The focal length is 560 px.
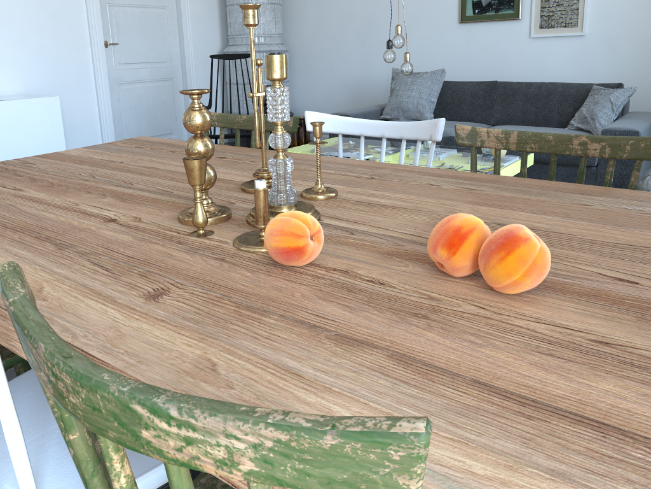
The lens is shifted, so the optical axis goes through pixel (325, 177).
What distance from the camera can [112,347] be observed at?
1.97ft

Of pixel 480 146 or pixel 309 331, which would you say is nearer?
pixel 309 331

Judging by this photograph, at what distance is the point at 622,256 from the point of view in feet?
2.72

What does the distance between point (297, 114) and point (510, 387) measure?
19.9ft

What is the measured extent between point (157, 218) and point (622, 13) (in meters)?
4.41

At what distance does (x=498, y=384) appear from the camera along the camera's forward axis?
522mm

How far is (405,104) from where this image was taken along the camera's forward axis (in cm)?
482

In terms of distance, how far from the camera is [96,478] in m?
0.47

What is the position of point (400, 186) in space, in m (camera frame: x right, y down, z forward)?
(0.17, 0.02, 1.27)

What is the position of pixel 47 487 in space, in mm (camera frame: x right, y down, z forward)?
(-386, 430, 779)

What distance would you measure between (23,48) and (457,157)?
746 cm

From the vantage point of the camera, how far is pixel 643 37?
4301 mm

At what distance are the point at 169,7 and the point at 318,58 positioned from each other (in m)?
1.64

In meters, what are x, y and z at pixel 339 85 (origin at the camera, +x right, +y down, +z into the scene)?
(0.15, -1.00, 6.08)

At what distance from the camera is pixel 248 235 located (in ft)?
3.10

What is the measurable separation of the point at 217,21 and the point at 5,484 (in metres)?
5.88

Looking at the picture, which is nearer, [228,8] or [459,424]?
[459,424]

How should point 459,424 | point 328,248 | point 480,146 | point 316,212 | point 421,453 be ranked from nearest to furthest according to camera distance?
1. point 421,453
2. point 459,424
3. point 328,248
4. point 316,212
5. point 480,146

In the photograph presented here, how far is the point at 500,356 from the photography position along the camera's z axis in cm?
57

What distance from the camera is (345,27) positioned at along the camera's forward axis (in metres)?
5.88

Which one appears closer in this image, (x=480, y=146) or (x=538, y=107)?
(x=480, y=146)

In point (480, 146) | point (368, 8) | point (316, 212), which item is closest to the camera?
point (316, 212)

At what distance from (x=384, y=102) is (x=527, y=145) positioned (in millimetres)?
4473
